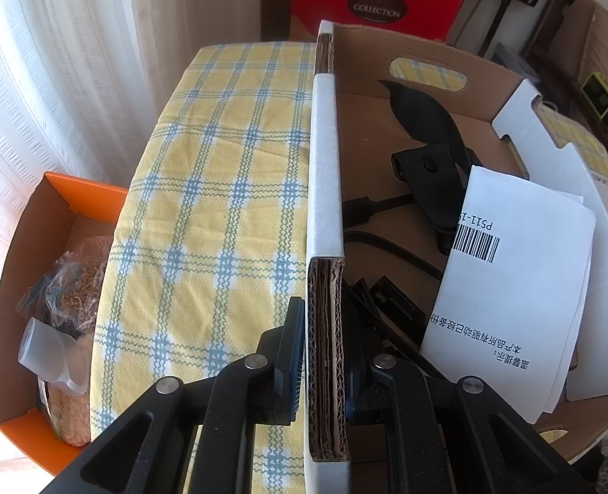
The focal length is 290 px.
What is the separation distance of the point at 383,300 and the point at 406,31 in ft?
1.86

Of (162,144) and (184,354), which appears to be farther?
(162,144)

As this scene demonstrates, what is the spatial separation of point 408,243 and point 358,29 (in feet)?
0.48

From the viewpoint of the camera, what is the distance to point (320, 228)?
0.08 m

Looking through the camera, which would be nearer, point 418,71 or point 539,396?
point 539,396

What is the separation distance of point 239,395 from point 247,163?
139 millimetres

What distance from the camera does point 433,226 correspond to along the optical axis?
0.15 m

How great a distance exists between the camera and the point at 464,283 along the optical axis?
0.11 m

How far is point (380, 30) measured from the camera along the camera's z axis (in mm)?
152

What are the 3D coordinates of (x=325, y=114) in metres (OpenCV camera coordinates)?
(0.008, -0.051, 0.103)

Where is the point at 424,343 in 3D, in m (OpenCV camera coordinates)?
(0.054, 0.045, 0.119)

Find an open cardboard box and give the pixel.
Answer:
[326,157]

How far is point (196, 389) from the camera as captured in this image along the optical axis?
73mm

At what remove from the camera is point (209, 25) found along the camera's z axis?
29.5cm

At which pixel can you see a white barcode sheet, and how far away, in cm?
(512, 269), 9.9 cm

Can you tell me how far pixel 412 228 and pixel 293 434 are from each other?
0.12m

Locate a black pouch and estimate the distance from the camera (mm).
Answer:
(428,167), 139 mm

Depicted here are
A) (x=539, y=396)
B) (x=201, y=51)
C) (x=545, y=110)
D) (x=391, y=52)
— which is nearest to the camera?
(x=539, y=396)

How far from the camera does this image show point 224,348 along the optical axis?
126 mm

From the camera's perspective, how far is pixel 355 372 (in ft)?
0.24

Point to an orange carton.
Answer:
(42,213)
